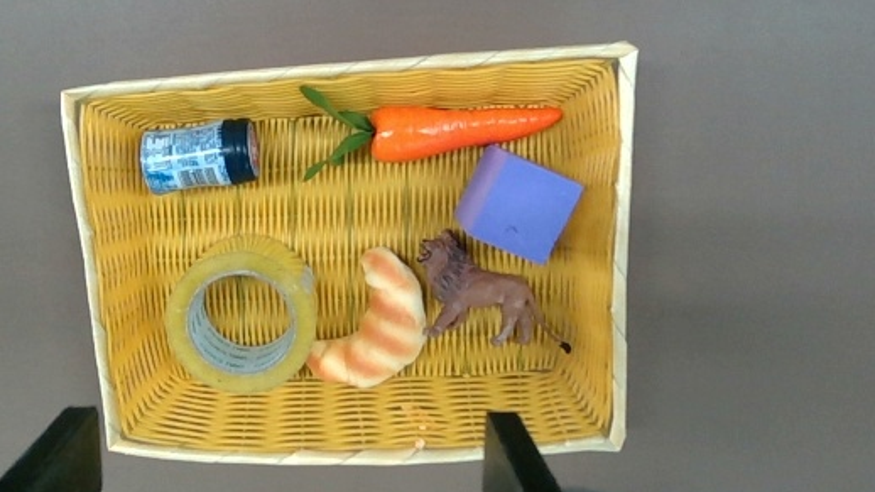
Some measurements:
### Suppose the image were accidentally flipped horizontally. Would the tape then show up to the left or right of the croissant? Format: JSON
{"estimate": "right"}

### Rotate the picture 90 degrees clockwise: which edge, bottom or top, is the tape now closer to? Format: JSON
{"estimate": "top"}

